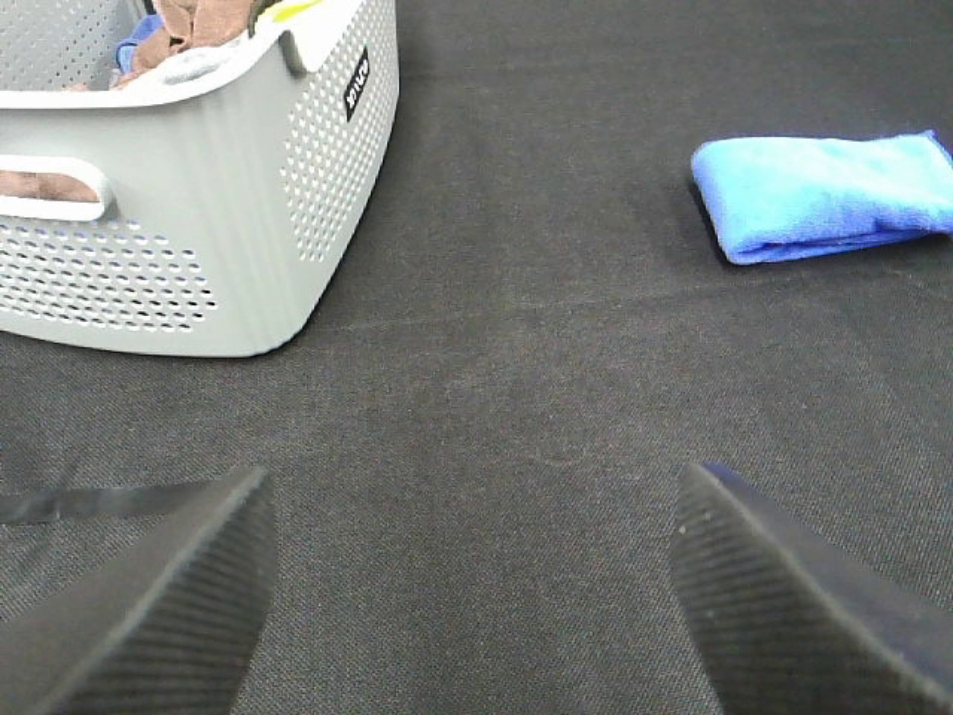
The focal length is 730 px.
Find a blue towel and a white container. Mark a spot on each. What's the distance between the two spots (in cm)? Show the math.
Blue towel: at (785, 197), depth ≈ 47.7 cm
White container: at (233, 178), depth ≈ 34.9 cm
Offset in the image plane ≈ 31.5 cm
Depth offset = 47.7 − 34.9 = 12.8 cm
Distance = √(offset in the image plane² + depth offset²) = √(31.5² + 12.8²) = 34.0 cm
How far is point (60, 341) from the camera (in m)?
0.450
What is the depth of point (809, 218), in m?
0.470
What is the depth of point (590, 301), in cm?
48.2
